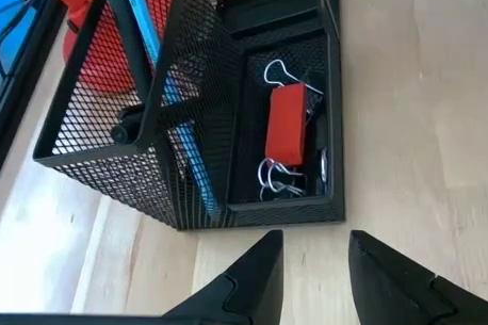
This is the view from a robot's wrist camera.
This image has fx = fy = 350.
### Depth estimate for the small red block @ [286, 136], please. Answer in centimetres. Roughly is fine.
The small red block @ [286, 136] sits about 18 cm away.

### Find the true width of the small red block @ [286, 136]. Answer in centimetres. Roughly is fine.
Maybe 2 cm.

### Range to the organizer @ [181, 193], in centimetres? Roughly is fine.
18 cm or so.

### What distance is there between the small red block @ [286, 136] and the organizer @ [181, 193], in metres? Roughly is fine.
approx 0.06 m

